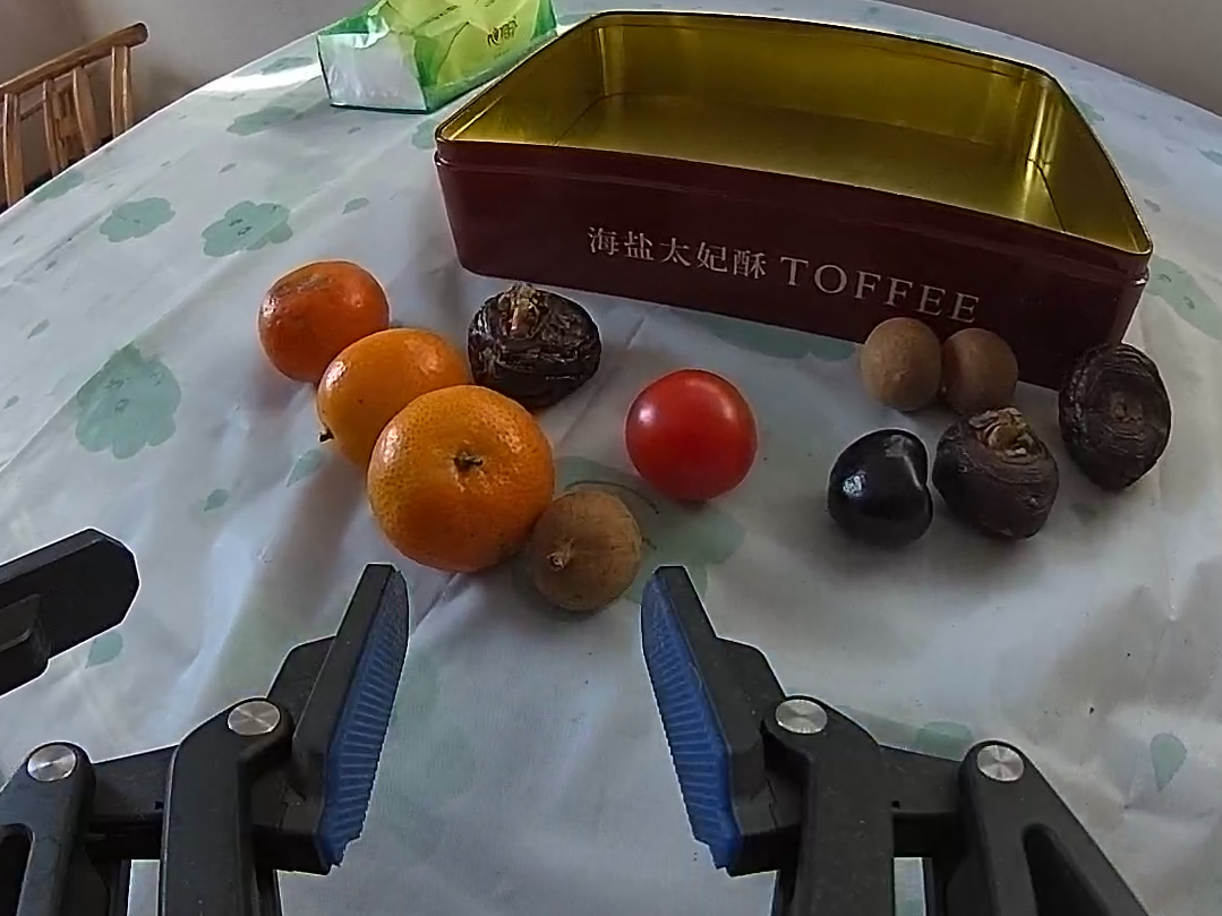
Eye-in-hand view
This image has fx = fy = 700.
Planning a pinch grasp: is the red tomato narrower than the 0.013 m finger gap?
=> No.
Compare the depth of the red toffee tin and the brown longan. Which is farther?
=> The red toffee tin.
Any idea how far the red tomato at (690, 431) is from the brown longan at (586, 548)? Use meters.
=> 0.036 m.
